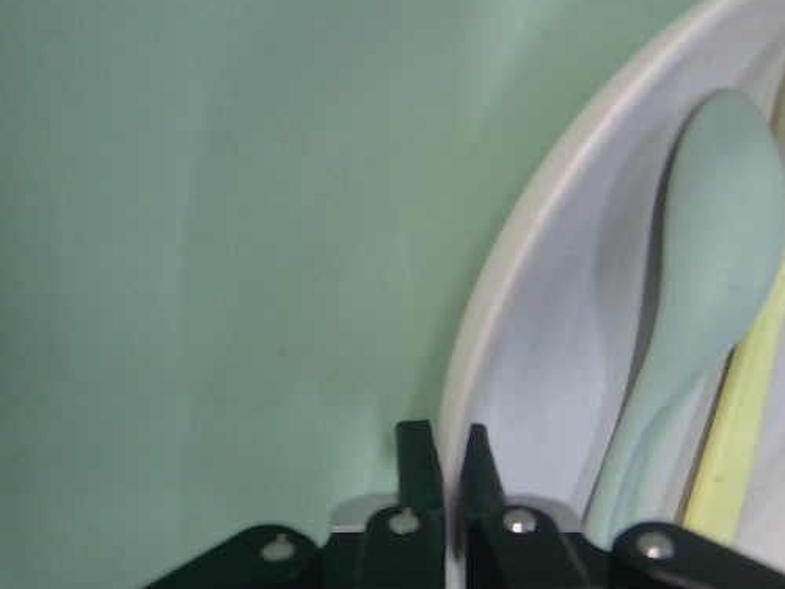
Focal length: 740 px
how much up/down does the arm need to go, in the end effector's frame, to face the spoon near (727, 192) straight on
Reply in plain English. Jog 2.3 inches up.
The plate near (550, 344) is the target. How far do I shift sideways and vertically to align? Reply in plain English. Move 1.0 inches right and 0.9 inches up to align with the plate near (550, 344).
Project the fingertip-to-plate near (550, 344) vector onto the approach axis: how long is it? Reply in plain English. That'd be 0.7 inches.
How far to the side of the end effector does the spoon near (727, 192) lie? Reply in plain English. It's 2.5 inches right.
